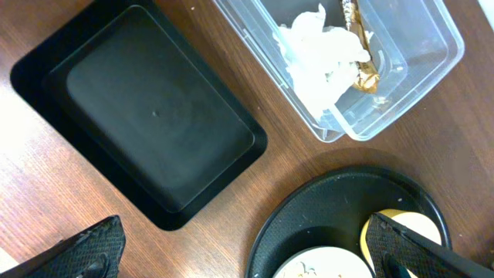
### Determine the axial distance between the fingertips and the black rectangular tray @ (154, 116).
10.0 inches.

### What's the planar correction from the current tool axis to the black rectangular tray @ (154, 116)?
Go 5.1 inches left and 2.0 inches down.

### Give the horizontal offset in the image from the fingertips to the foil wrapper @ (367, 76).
Approximately 6.9 inches right.

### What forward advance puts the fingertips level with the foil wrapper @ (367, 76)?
I'd say 11.7 inches.

